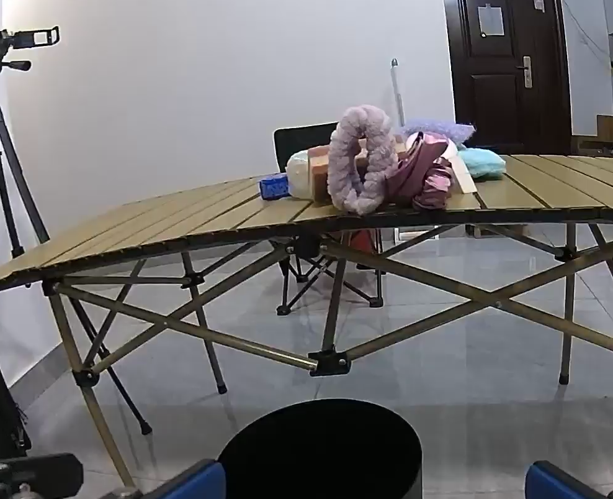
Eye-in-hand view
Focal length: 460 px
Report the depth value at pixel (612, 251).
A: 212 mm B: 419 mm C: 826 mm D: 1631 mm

B

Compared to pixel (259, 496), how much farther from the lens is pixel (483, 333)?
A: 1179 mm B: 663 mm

B

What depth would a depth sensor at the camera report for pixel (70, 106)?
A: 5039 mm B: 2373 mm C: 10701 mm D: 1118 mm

B

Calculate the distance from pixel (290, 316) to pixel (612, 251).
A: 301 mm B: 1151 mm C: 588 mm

B

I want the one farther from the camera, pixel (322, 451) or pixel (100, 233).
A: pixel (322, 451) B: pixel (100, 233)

B

